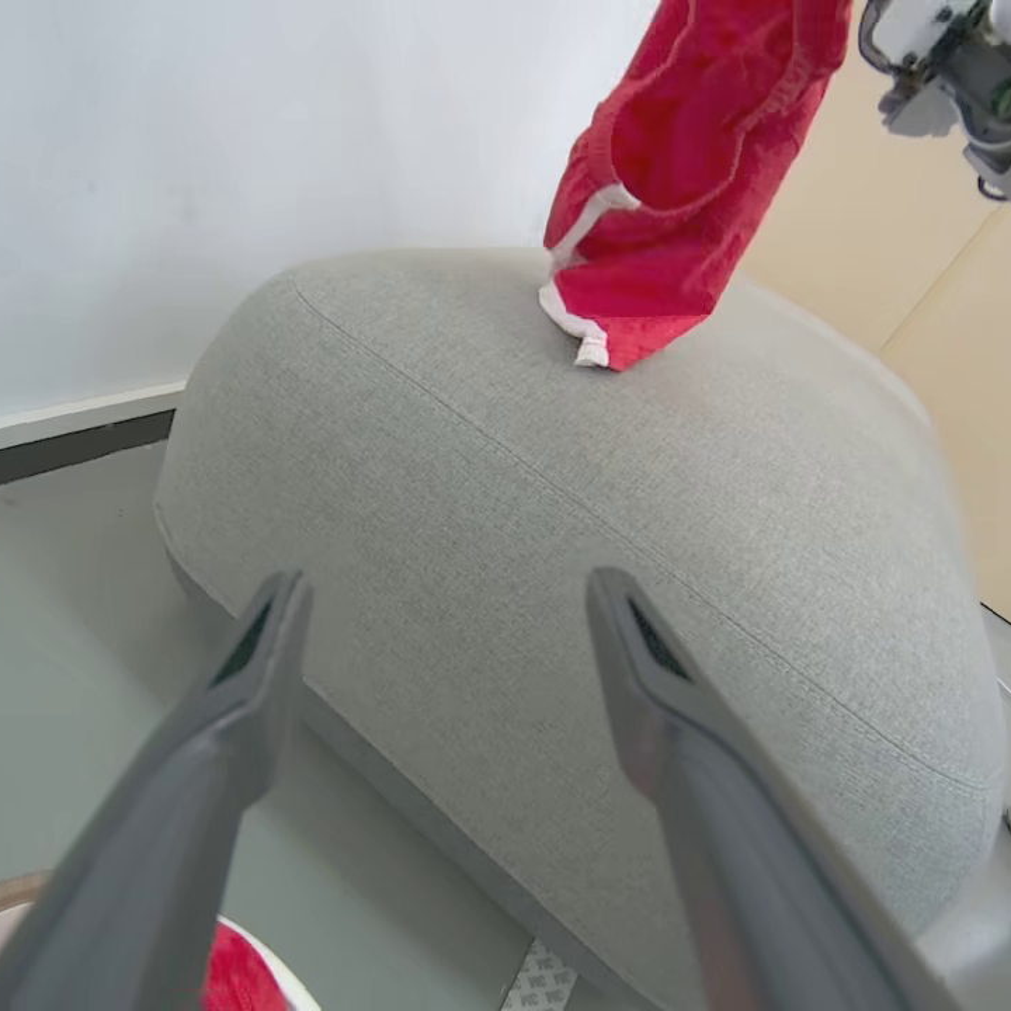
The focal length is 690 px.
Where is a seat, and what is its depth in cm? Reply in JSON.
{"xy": [514, 563], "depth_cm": 37.6}
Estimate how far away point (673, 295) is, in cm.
44.0
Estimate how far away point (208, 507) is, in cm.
47.8
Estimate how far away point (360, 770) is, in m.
0.509
